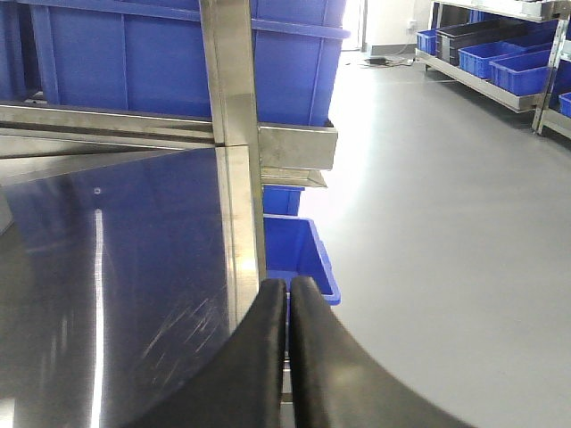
<question>What is the true 3D distance from the surface at [461, 209] to the surface at [64, 144]?
(A) 3 feet (B) 6 feet</question>
<answer>(B)</answer>
<question>The surface at [341, 222] and the surface at [97, 398]: which is further from the camera?
(A) the surface at [97, 398] (B) the surface at [341, 222]</question>
<answer>(B)</answer>
<question>How far would I have to move to get from the surface at [341, 222] to the surface at [97, 398] in a straight line?
(A) 9 feet (B) 6 feet</question>
<answer>(B)</answer>
<question>The surface at [465, 48] and the surface at [523, 130]: distance?
(A) 2 feet (B) 3 feet</question>
<answer>(B)</answer>
<question>Camera-to-surface at [64, 144] range?
(A) 1 foot (B) 2 feet</question>
<answer>(B)</answer>
<question>Tell me which of the surface at [523, 130] and the surface at [169, 390] sits nearer to the lens.
(A) the surface at [169, 390] (B) the surface at [523, 130]</question>
<answer>(A)</answer>
